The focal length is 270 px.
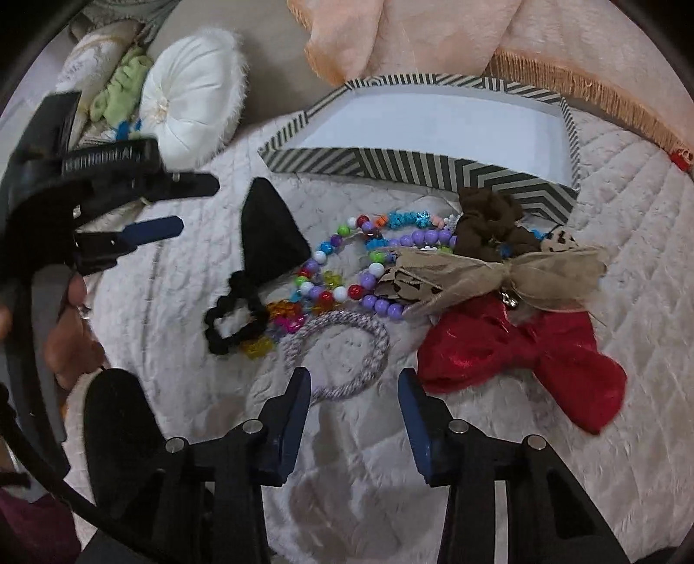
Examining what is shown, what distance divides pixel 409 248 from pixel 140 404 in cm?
27.9

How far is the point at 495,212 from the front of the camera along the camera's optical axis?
137 millimetres

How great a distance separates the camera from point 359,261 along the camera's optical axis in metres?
0.186

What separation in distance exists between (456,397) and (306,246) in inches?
5.50

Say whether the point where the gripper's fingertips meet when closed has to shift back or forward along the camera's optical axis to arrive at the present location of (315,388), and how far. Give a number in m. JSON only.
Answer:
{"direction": "forward", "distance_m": 0.021}

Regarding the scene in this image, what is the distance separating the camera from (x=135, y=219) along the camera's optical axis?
0.512 metres

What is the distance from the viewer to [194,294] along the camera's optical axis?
0.772 feet

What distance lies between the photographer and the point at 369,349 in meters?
0.151

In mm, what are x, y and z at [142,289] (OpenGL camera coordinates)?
(-293, 26, -295)

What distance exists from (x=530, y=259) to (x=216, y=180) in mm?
193

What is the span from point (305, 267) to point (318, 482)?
141 mm

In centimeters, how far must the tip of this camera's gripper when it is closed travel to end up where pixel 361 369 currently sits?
1.9

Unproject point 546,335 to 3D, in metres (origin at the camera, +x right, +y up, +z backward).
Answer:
(0.094, -0.013, -0.101)

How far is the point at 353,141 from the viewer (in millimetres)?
267

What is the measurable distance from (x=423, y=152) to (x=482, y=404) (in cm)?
16.9

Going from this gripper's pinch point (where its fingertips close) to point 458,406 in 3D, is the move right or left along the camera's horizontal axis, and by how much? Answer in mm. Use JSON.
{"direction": "right", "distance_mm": 53}

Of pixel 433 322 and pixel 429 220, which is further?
pixel 429 220

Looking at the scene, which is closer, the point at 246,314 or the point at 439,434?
the point at 439,434

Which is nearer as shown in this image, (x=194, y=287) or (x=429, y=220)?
(x=429, y=220)

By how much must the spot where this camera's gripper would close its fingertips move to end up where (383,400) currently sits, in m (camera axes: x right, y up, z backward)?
(0.017, -0.012, -0.006)

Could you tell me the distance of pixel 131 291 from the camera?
313 millimetres

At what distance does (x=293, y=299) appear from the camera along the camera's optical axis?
18.2 centimetres

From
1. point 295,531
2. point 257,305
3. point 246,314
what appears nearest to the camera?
point 295,531

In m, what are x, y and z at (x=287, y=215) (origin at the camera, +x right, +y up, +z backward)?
(-0.048, 0.072, -0.195)

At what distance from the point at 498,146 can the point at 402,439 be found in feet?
0.862

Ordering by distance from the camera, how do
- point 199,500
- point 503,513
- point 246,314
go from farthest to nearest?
point 246,314
point 503,513
point 199,500

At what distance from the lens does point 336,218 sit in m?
0.217
